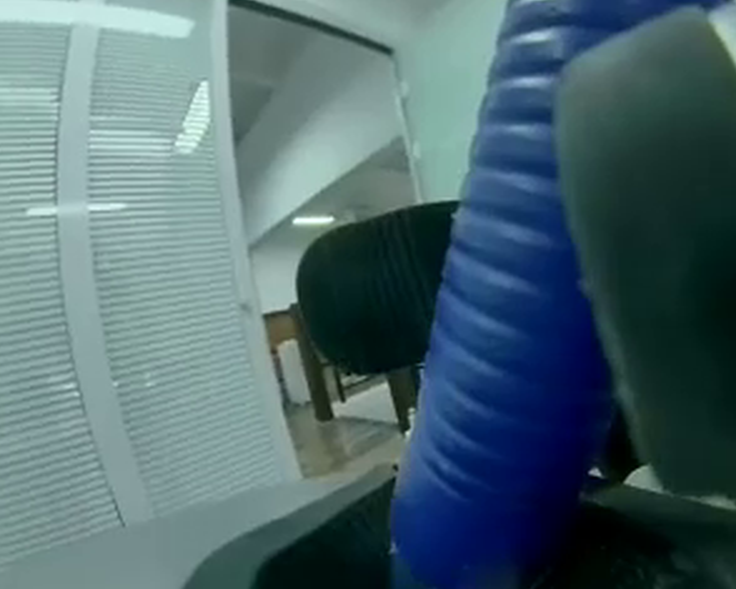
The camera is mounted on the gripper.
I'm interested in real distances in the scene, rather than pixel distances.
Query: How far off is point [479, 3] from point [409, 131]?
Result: 705 mm
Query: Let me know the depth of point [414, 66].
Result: 1730 mm
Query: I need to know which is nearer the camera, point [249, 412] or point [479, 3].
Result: Point [249, 412]
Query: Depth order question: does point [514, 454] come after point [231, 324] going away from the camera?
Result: Nope
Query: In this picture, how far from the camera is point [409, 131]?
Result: 1815 mm
